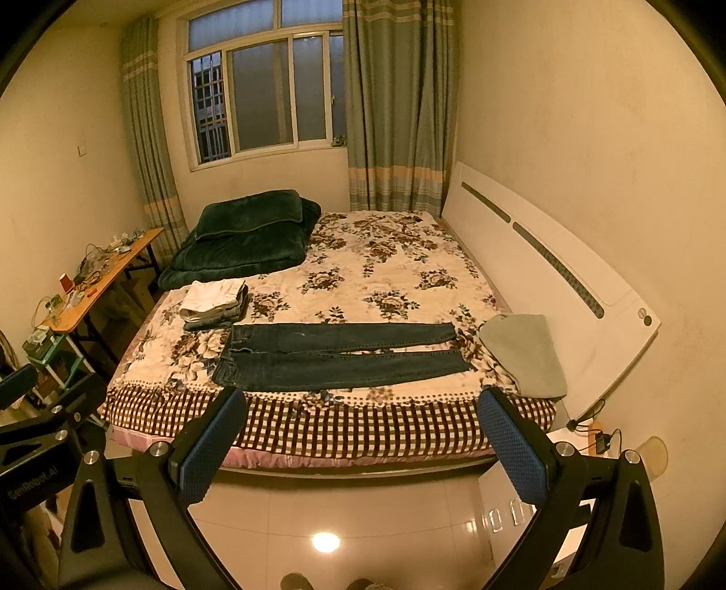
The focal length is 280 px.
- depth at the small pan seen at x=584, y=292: can't see any small pan
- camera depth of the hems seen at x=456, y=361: 1025 mm
